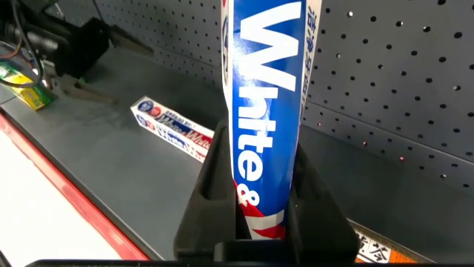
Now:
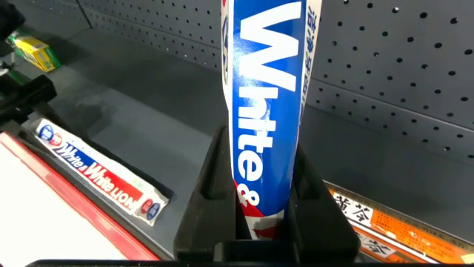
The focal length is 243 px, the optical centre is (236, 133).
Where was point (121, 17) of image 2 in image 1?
[144, 40]
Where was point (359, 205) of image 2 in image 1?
[377, 244]
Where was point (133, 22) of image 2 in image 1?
[156, 45]
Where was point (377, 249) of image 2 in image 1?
out of view
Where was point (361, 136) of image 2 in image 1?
[377, 168]
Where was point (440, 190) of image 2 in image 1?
[459, 230]
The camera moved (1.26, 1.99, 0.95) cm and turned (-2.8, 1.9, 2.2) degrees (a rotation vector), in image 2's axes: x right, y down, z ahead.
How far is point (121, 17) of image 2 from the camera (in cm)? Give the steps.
Match in image 1: (144, 40)
Lens distortion: small
With the camera's turn undone = (144, 40) rotated by (2.8, -1.9, -2.2) degrees = (129, 29)
Shift in y = 29 - 17 = 12 px
Pixels from centre = 29 - 133 = -104 px
Depth = (focal length * move down - pixels from centre * move ahead) / shift = (243 * 1.99 - (-104) * 0.95) / 12 = (483.57 - (-98.8)) / 12 = 582.37 / 12 = 48.5 cm
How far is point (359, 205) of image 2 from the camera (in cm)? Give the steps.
Match in image 1: (377, 244)
Lens distortion: small
With the camera's turn undone = (377, 244) rotated by (2.8, -1.9, -2.2) degrees = (368, 223)
Shift in y = 223 - 205 = 18 px
Pixels from centre = 223 - 133 = 90 px
Depth = (focal length * move down - pixels from centre * move ahead) / shift = (243 * 1.99 - 90 * 0.95) / 18 = (483.57 - 85.5) / 18 = 398.07 / 18 = 22.1 cm
